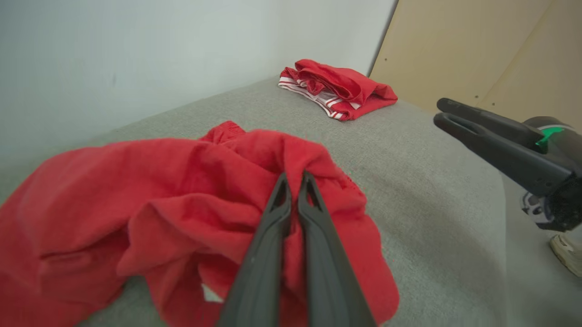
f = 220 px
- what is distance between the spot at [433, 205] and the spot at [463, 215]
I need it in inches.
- About 1.6 in, straight-line.
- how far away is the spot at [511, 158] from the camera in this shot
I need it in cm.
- About 12.7 cm from the camera.
